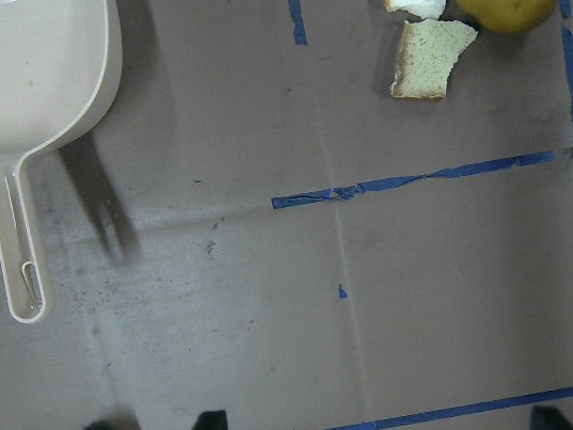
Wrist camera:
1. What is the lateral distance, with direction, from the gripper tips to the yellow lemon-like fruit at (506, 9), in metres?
Right 0.121 m.
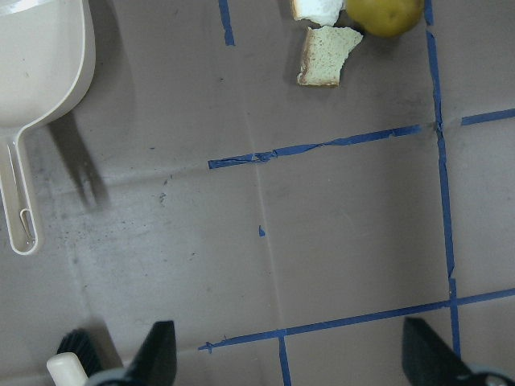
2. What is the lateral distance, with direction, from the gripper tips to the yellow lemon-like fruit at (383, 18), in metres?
Right 0.119 m.
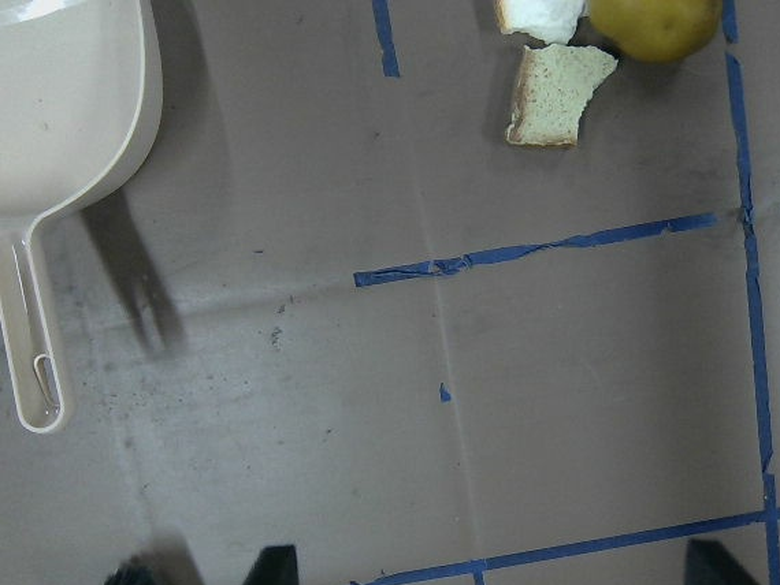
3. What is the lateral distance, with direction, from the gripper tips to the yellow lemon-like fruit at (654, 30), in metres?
Right 0.121 m.
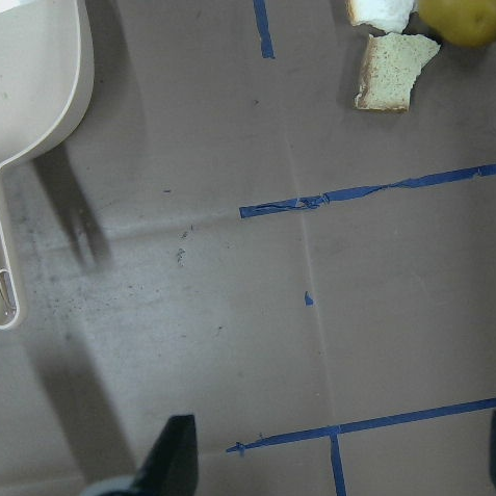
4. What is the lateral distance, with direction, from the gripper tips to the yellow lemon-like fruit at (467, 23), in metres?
Right 0.121 m.
